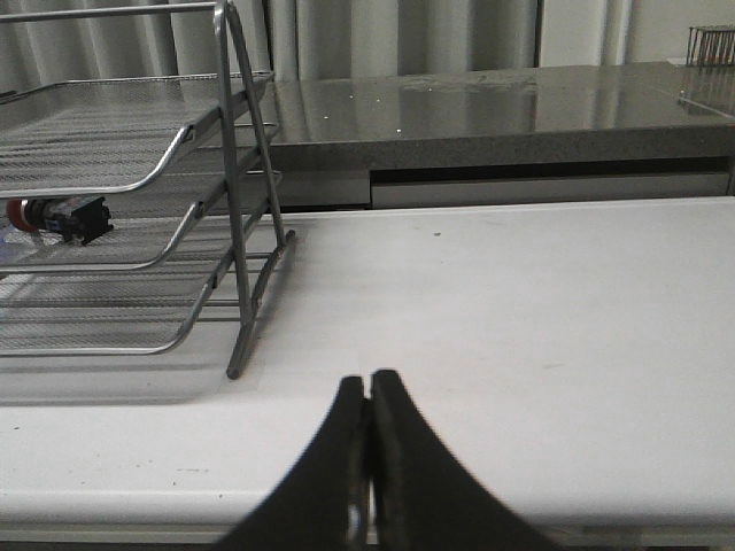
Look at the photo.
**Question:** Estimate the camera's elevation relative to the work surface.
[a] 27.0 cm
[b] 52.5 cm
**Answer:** [a]

